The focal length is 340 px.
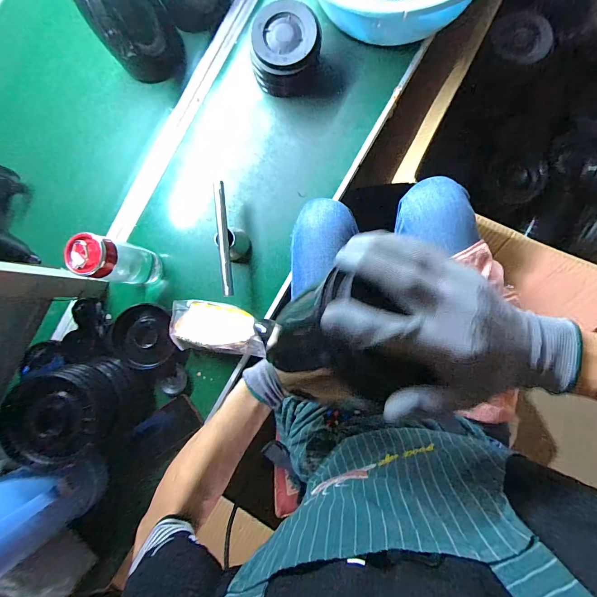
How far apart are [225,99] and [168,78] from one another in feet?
0.404

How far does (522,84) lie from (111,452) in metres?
1.071

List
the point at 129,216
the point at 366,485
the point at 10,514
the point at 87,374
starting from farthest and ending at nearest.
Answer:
the point at 129,216 > the point at 87,374 > the point at 10,514 > the point at 366,485

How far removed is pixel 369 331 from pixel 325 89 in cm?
60.3

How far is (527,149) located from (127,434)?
1.008 meters

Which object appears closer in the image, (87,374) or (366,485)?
(366,485)

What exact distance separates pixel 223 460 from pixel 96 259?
0.346 m

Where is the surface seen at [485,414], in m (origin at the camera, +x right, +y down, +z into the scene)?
(0.273, 0.168, 0.495)

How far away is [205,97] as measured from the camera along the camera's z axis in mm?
693

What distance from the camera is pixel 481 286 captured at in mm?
237

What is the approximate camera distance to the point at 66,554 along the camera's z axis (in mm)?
556

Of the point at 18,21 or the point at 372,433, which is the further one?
the point at 18,21

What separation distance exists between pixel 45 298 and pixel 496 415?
0.772 m

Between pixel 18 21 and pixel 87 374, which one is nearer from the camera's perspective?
pixel 87 374

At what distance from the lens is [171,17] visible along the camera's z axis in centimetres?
65.9

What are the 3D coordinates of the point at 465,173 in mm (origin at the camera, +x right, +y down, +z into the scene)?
(373, -279, 760)

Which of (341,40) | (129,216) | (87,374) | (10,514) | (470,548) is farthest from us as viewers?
(129,216)

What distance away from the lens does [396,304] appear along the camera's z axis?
0.746ft

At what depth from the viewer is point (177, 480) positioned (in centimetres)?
38.9

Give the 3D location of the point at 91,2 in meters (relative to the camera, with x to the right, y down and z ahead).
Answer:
(-0.318, -0.455, 0.523)

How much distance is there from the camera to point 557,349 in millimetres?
252

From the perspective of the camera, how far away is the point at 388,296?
0.226 metres

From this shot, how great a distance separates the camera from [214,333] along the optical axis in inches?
23.63
